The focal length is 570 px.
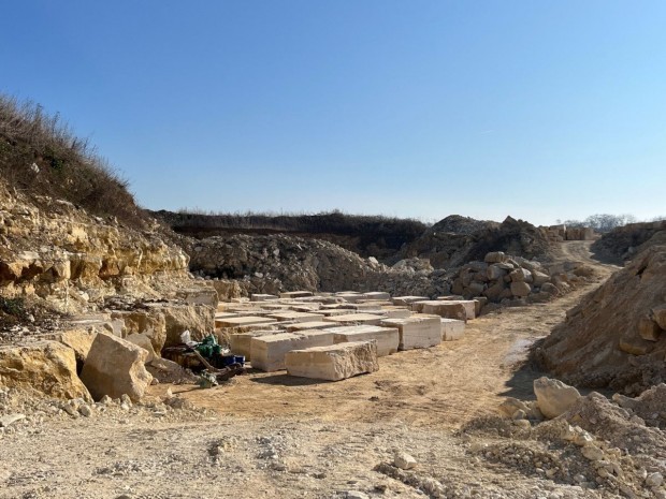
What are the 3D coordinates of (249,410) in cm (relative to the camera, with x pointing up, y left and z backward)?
(-180, 93, -640)

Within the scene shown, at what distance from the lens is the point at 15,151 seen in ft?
30.7

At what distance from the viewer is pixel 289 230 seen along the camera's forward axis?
37.1 m

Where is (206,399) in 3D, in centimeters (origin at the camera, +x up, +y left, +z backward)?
(-181, 152, -691)

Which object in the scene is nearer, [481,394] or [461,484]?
[461,484]

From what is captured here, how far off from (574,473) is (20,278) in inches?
242

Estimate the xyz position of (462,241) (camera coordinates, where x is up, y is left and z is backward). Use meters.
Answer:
(0.43, -7.44, -32.97)

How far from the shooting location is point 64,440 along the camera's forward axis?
13.4 feet

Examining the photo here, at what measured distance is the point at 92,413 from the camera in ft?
16.6

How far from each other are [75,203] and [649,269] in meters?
9.71

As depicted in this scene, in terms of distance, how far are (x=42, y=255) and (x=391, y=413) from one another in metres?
4.67

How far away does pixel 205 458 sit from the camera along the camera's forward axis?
3682mm

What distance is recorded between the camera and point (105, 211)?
11.4 meters

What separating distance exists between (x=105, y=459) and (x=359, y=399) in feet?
12.4

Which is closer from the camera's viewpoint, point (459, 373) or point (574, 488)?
point (574, 488)

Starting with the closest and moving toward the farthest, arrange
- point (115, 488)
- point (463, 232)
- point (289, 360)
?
point (115, 488), point (289, 360), point (463, 232)

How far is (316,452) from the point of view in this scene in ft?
12.9

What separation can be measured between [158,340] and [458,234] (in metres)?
28.4

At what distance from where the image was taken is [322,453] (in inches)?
154

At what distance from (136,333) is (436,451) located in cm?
530

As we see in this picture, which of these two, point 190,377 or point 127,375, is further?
point 190,377

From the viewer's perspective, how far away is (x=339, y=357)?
320 inches

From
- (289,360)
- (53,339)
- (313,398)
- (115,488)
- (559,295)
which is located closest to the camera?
(115,488)
